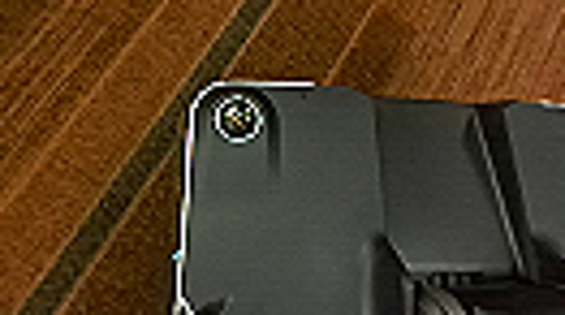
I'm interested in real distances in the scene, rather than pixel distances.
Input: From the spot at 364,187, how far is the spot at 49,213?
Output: The distance is about 531 mm.
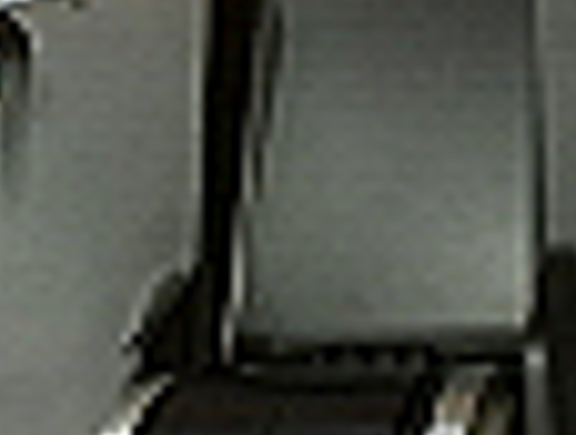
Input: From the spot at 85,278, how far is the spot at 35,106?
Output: The distance is about 113 mm.
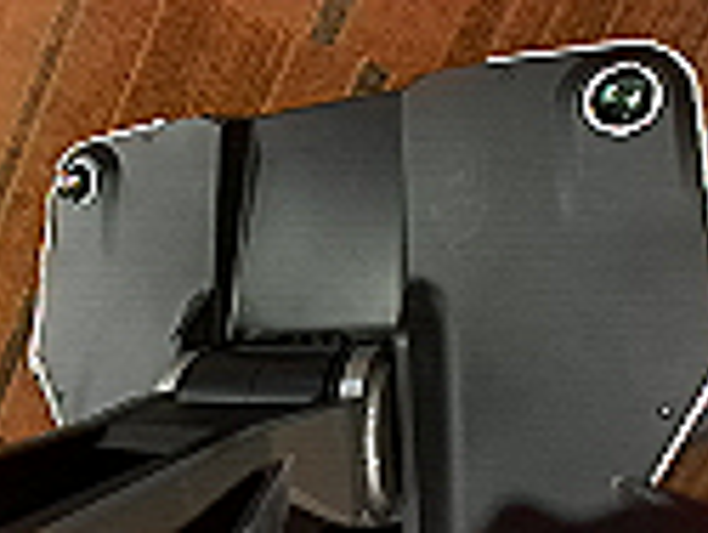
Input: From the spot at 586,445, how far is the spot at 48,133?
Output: The distance is about 986 mm.
